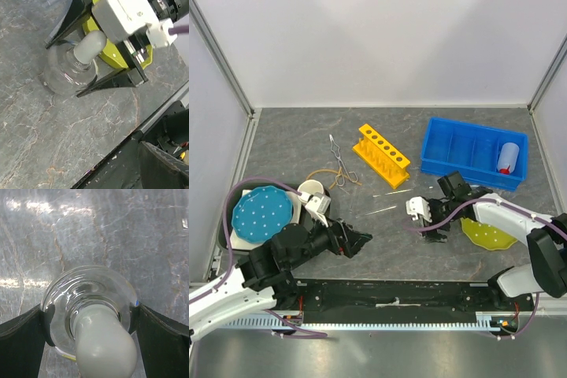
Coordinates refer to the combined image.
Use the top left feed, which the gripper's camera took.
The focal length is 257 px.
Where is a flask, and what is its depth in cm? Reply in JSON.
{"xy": [64, 74], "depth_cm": 35.2}
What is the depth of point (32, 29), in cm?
41.7
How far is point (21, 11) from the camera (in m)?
0.416
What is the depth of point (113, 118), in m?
0.463
